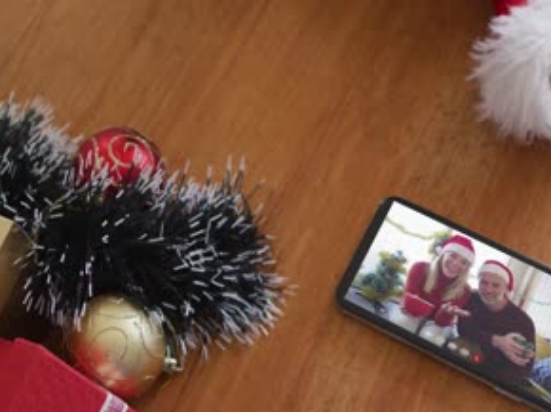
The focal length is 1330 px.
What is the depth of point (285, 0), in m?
0.85
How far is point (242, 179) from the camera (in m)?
0.82
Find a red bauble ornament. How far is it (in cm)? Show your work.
Position in the image: (118, 156)
Opposite edges: (76, 158), (158, 154)
Apparent size = √((158 − 76)² + (158 − 154)²) = 82 px
Actual size ≈ 4.8 cm
Distance from the camera = focal length × actual size ÷ apparent size = 1330 × 4.8 ÷ 82 = 77.9 cm
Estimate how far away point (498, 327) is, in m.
0.80
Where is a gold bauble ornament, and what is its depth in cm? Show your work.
Position in the image: (118, 346)
Opposite edges: (88, 302), (147, 388)
Apparent size = √((147 − 88)² + (388 − 302)²) = 104 px
Actual size ≈ 5.8 cm
Distance from the camera = focal length × actual size ÷ apparent size = 1330 × 5.8 ÷ 104 = 74.2 cm
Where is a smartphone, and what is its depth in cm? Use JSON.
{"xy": [481, 308], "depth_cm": 80.6}
